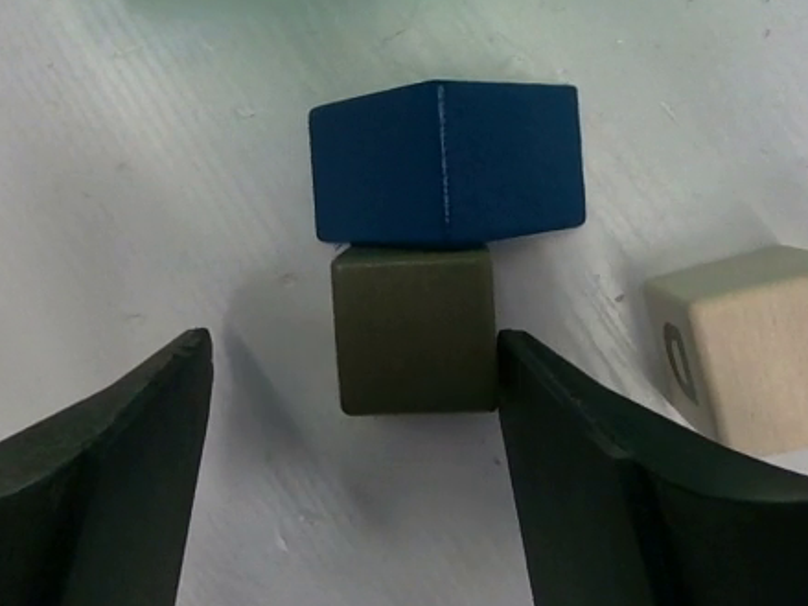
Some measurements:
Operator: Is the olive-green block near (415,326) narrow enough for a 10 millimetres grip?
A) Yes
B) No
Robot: B
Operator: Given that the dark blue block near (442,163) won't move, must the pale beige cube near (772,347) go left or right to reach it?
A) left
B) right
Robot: A
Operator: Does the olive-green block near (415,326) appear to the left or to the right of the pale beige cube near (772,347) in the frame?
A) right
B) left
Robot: B
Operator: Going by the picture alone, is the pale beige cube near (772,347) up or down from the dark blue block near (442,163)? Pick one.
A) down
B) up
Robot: A
